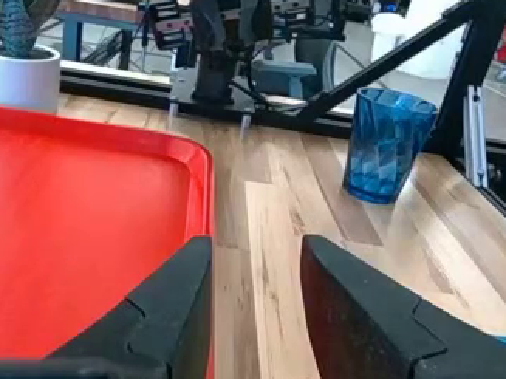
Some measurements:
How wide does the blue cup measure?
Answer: The blue cup: about 71 mm.
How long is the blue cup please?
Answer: 126 mm end to end.
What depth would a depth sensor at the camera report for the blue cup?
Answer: Roughly 534 mm.
